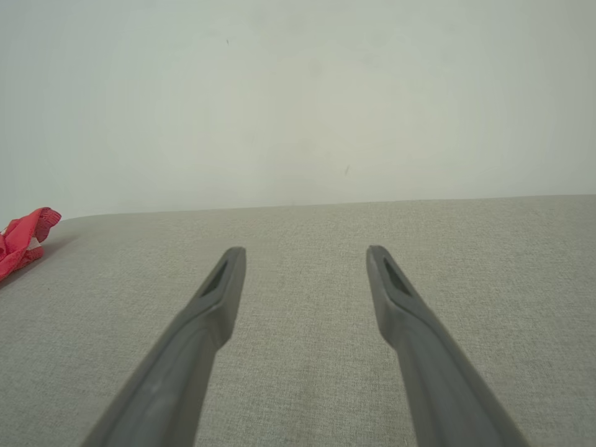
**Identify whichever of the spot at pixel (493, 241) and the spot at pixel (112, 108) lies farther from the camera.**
the spot at pixel (112, 108)

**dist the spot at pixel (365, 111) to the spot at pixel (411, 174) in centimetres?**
13.2 centimetres

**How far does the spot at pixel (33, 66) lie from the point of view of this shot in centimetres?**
62.8 centimetres

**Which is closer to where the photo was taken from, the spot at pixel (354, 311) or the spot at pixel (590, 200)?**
the spot at pixel (354, 311)

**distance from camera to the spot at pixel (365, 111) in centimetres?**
50.3 centimetres

